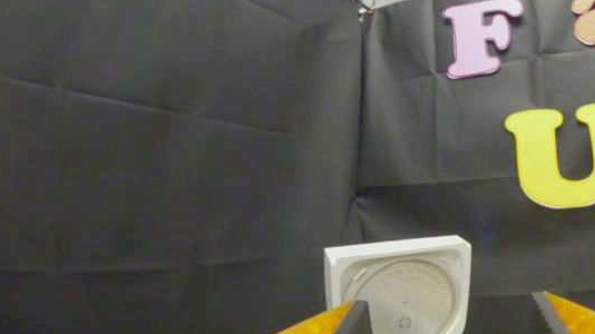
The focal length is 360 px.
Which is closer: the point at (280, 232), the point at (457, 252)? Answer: The point at (457, 252).
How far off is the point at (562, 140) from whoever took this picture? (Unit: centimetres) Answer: About 81.7 cm.
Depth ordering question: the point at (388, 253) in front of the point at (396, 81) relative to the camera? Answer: Yes.
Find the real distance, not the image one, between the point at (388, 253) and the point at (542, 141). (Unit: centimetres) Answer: About 68.9 cm.
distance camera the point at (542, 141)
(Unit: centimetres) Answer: About 85.4 cm.
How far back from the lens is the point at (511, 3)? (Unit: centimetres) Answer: About 99.2 cm.
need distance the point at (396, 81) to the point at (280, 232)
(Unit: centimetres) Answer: About 76.1 cm.
